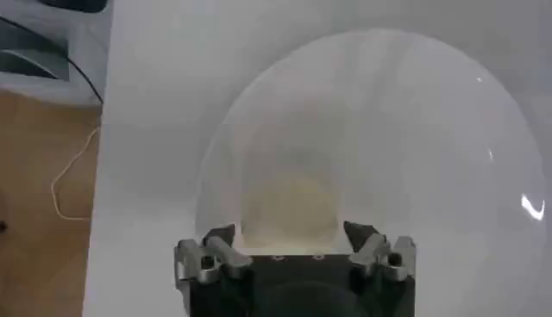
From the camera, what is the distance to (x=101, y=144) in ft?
0.746

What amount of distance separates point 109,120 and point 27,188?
1117 millimetres

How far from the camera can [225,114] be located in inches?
9.33

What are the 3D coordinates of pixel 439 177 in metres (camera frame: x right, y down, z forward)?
(0.150, 0.013, 0.260)

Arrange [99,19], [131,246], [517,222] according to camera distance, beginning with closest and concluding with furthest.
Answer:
[131,246]
[517,222]
[99,19]

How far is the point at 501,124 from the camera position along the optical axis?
0.798 ft

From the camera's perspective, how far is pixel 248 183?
237mm

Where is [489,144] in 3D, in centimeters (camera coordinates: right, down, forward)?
(19.3, -1.7, 25.4)

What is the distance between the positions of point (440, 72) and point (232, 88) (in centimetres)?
17.6

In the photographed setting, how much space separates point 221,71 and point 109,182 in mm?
130

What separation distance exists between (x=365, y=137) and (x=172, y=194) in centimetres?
17.3

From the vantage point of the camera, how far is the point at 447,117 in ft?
0.825

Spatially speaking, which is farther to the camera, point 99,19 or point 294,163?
point 99,19

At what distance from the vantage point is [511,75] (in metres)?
0.267

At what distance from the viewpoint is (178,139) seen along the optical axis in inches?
9.21

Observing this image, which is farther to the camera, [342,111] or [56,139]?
[56,139]

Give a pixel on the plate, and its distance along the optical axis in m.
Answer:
(431, 129), 0.255 m

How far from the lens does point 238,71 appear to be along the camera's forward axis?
0.776 feet
